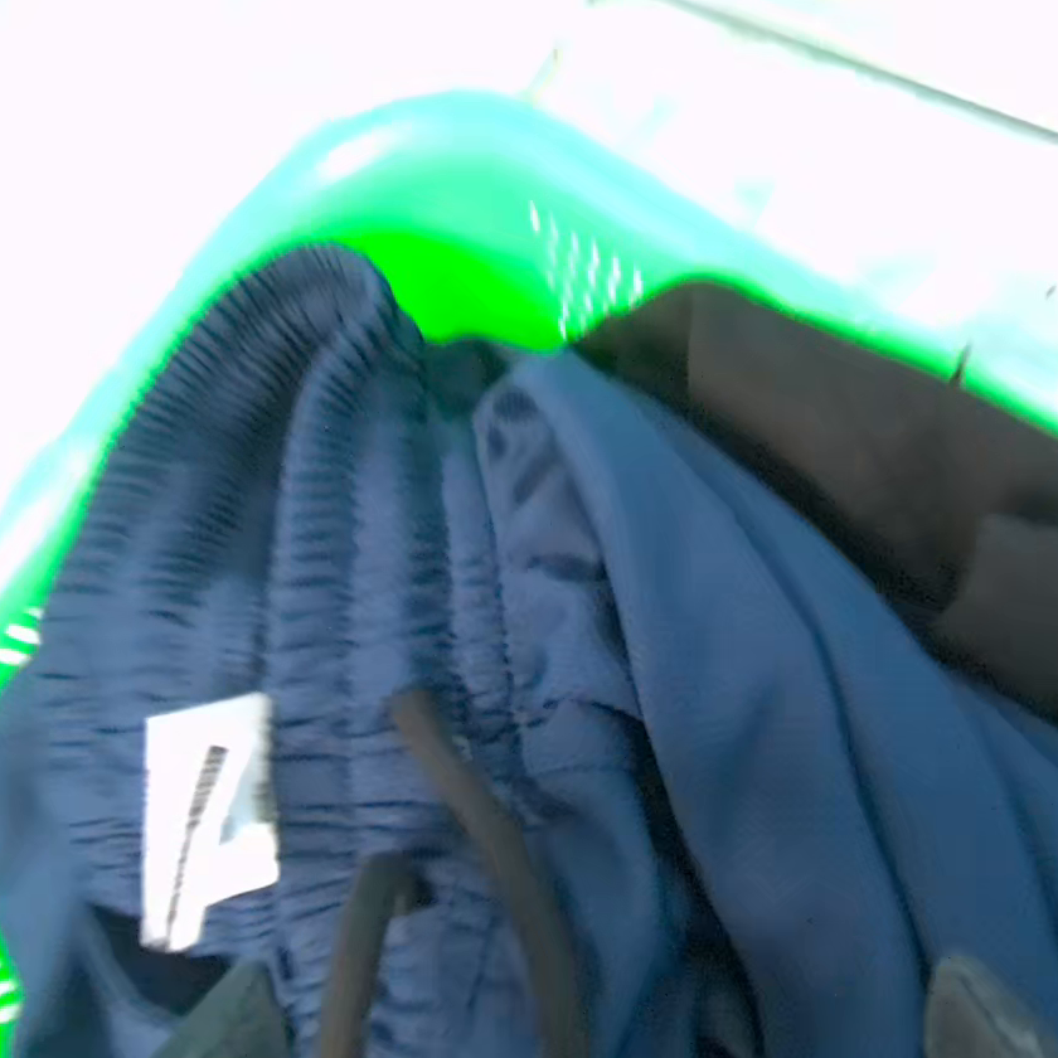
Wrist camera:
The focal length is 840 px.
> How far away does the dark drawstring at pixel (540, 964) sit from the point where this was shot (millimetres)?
~117 millimetres.
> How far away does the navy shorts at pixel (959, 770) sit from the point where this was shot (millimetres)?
~124 millimetres.
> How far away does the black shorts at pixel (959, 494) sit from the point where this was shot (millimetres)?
~156 millimetres.
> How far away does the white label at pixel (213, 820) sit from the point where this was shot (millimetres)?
~141 millimetres.
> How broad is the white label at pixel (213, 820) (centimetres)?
~2.3 centimetres.
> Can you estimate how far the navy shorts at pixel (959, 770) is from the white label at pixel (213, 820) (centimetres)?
~11.9 centimetres.
